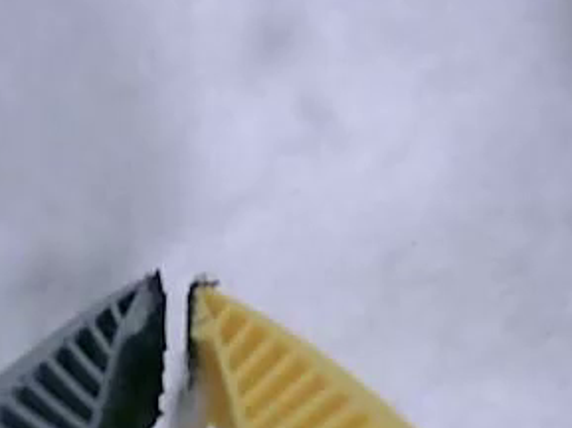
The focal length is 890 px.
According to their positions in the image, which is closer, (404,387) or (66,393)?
(66,393)

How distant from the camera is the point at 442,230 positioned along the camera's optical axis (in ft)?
0.470

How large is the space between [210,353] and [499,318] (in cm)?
5.6

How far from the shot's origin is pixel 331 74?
5.40 inches

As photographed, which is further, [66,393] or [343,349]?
[343,349]

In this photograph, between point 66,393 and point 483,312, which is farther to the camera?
point 483,312

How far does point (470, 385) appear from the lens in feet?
0.484

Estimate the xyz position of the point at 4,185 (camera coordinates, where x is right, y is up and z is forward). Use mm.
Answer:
(-42, 4, 133)

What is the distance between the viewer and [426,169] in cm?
14.1

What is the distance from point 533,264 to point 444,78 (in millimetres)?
33

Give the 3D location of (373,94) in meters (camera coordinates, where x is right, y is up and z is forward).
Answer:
(0.014, 0.019, 0.139)

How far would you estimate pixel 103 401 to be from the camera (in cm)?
9.8

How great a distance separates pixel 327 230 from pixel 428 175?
0.060ft

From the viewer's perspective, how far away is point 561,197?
145mm

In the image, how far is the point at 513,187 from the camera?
0.472ft

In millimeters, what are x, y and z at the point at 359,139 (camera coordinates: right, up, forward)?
(11, 12, 139)

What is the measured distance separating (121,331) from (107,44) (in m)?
0.047

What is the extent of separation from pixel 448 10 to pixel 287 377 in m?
0.065

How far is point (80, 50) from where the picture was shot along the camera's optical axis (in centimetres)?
13.1

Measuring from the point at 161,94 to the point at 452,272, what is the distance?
5.4 centimetres

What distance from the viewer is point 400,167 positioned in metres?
0.141
